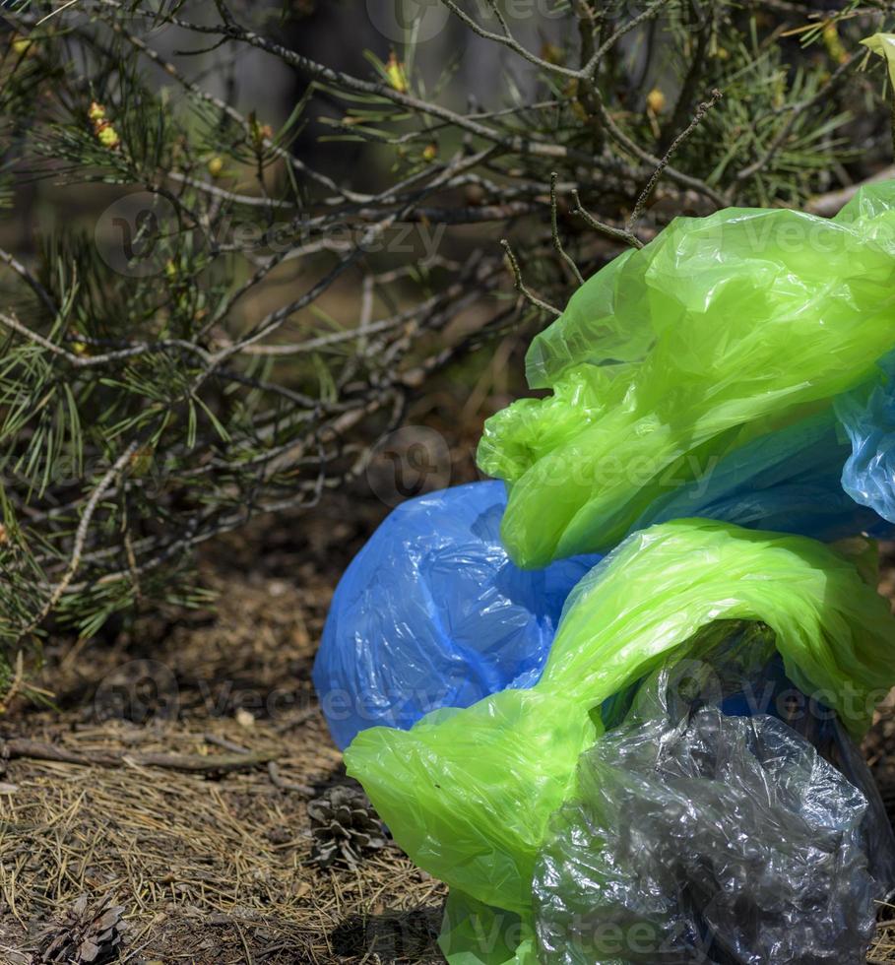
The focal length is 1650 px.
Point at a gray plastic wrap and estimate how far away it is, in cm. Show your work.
Location: (705, 844)
Edges: (548, 835), (864, 853)
Size in the image = √((864 - 548)² + (853 - 835)²) = 317 px
Real size ≈ 14.1 cm
Depth = focal length · real size / size in the image = 1650 · 14.1 / 317 = 73.4 cm
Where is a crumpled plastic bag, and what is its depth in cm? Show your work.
Location: (435, 615)
Edges: (323, 710), (597, 556)
Size in the image = √((597 - 323)² + (710 - 556)²) = 314 px
Real size ≈ 16.2 cm
Depth = focal length · real size / size in the image = 1650 · 16.2 / 314 = 85.1 cm
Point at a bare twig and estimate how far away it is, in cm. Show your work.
Location: (669, 156)
Edges: (627, 228), (716, 89)
Size in the image = √((716 - 627)² + (228 - 89)²) = 165 px
Real size ≈ 8.0 cm
Depth = focal length · real size / size in the image = 1650 · 8.0 / 165 = 80.0 cm
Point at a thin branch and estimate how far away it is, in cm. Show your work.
Location: (80, 539)
Edges: (21, 637), (133, 442)
Size in the image = √((133 - 21)² + (637 - 442)²) = 225 px
Real size ≈ 12.8 cm
Depth = focal length · real size / size in the image = 1650 · 12.8 / 225 = 93.9 cm
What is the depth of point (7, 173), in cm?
101.0
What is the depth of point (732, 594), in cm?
75.8
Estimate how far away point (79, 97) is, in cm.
99.5
